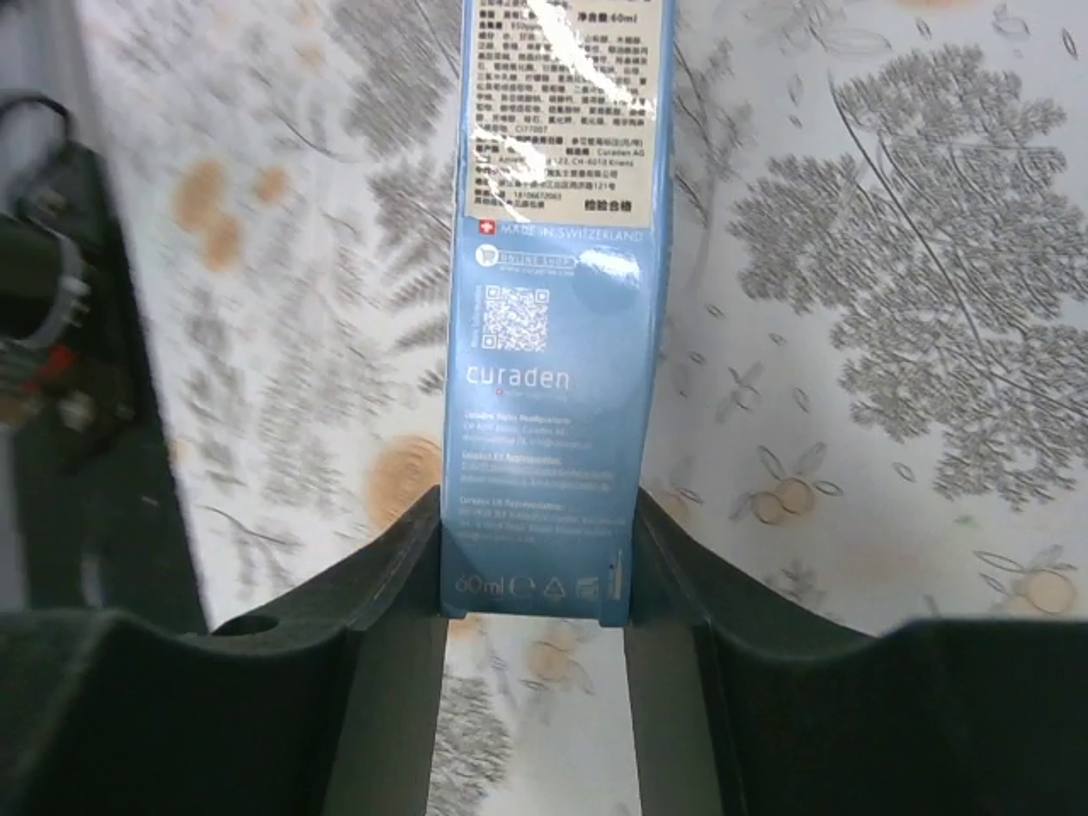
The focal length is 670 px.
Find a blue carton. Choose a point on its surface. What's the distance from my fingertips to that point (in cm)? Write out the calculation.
Where the fingertips would meet: at (538, 501), depth ≈ 14.9 cm
Blue carton: at (565, 182), depth ≈ 11.8 cm
Forward = object depth − fingertip depth = 11.8 − 14.9 = -3.1 cm
Right of the fingertips ≈ 0.5 cm
Down from the fingertips ≈ -6.0 cm
Distance = √(forward² + right² + down²) = √((-3.1)² + 0.5² + (-6.0)²) = 6.8 cm
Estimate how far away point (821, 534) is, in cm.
18.1
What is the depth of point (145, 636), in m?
0.038
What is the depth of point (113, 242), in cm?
37.1
